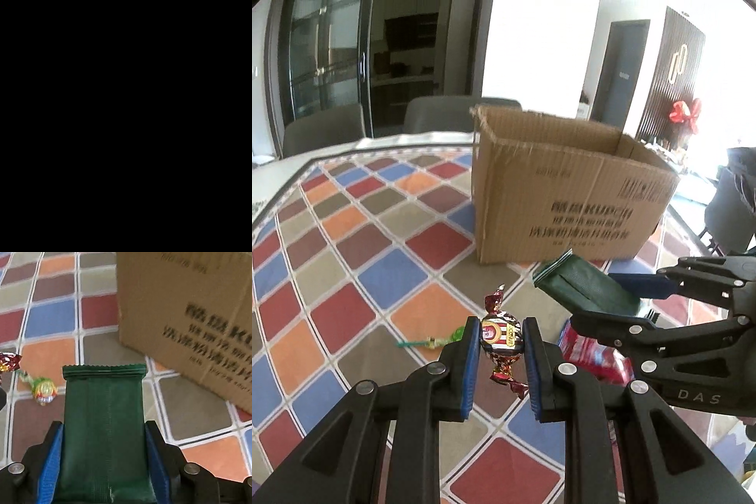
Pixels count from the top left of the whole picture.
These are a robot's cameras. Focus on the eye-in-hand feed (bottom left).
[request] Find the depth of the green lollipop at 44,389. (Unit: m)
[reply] The depth is 0.196 meters.
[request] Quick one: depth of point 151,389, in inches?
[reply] Point 151,389 sits about 8.8 inches away.
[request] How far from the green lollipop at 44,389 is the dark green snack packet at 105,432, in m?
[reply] Approximately 0.109 meters.
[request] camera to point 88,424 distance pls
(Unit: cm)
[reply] The camera is 11.1 centimeters from point 88,424.
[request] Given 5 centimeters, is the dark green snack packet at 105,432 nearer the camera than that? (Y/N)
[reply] N
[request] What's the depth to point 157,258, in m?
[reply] 0.139 meters from the camera.
